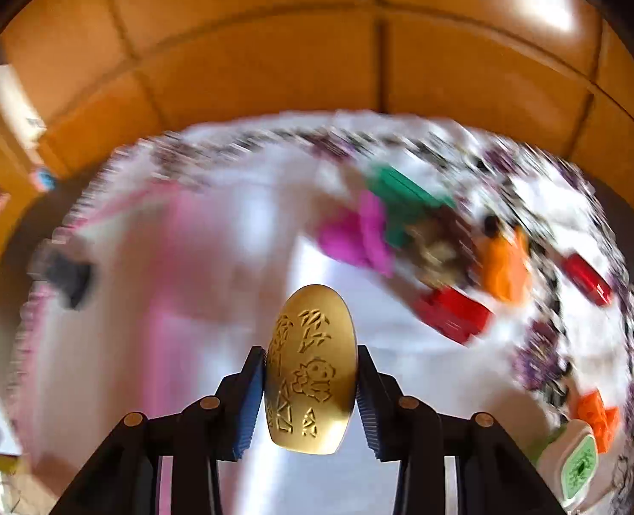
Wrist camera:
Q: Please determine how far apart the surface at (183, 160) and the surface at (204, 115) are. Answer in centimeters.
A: 13.8 centimetres
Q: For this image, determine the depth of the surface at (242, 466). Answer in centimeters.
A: 11.8 centimetres
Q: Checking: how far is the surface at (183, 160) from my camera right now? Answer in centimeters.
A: 31.1 centimetres
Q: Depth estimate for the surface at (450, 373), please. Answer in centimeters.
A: 14.4 centimetres
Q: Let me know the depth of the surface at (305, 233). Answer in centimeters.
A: 21.3 centimetres
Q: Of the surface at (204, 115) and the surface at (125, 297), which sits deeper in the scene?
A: the surface at (204, 115)
